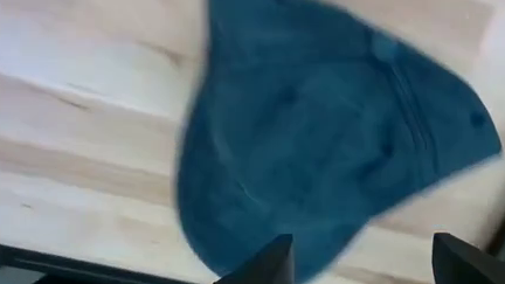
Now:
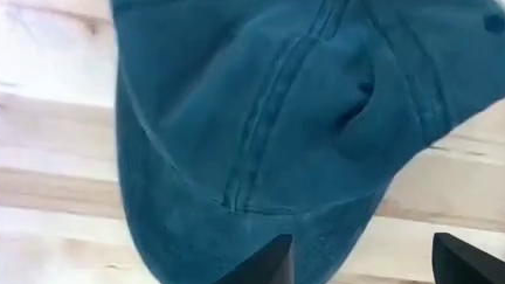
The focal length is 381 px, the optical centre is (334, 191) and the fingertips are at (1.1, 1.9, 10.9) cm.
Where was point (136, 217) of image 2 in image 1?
[189, 209]
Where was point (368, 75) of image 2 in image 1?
[388, 139]
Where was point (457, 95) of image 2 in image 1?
[447, 161]
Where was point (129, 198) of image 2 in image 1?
[184, 192]
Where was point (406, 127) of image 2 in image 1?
[411, 178]
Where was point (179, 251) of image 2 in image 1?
[226, 240]
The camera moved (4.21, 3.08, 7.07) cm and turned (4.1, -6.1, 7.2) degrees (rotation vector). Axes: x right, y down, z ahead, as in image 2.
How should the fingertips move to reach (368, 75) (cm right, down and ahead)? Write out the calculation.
Match in image 1: (388, 139)
Lens distortion: small
With the camera's turn undone = (388, 139) rotated by (-4.1, 6.1, -7.2) degrees = (424, 157)
Parallax in y = 157 - 75 = 82 px
Pixels from centre = 157 - 191 = -34 px
Depth = (focal length * move down - pixels from centre * move ahead) / parallax = (381 * 3.08 - (-34) * 7.07) / 82 = (1173.48 - (-240.38)) / 82 = 1413.86 / 82 = 17.2 cm
Right of the camera = (x - centre x) * depth / focal length = (368 - 334) * 17.2 / 381 = 1.5 cm
Down from the camera = (y - centre y) * depth / focal length = (75 - 191) * 17.2 / 381 = -5.2 cm
From the fingertips = (right, down, depth) - fingertips = (1.5, -5.2, 17.2) - (1.1, 1.9, 10.9) = (0.4, -7.1, 6.3) cm
Between the fingers? no
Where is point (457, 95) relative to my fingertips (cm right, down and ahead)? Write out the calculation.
Match in image 1: (447, 161)
Lens distortion: small
With the camera's turn undone = (447, 161) rotated by (-4.1, 6.1, -7.2) degrees = (489, 171)
Parallax in y = 171 - 95 = 76 px
Pixels from centre = 171 - 191 = -20 px
Depth = (focal length * move down - pixels from centre * move ahead) / parallax = (381 * 3.08 - (-20) * 7.07) / 76 = (1173.48 - (-141.4)) / 76 = 1314.88 / 76 = 17.3 cm
Right of the camera = (x - centre x) * depth / focal length = (457 - 334) * 17.3 / 381 = 5.6 cm
Down from the camera = (y - centre y) * depth / focal length = (95 - 191) * 17.3 / 381 = -4.4 cm
From the fingertips = (right, down, depth) - fingertips = (5.6, -4.4, 17.3) - (1.1, 1.9, 10.9) = (4.5, -6.3, 6.4) cm
Between the fingers? no
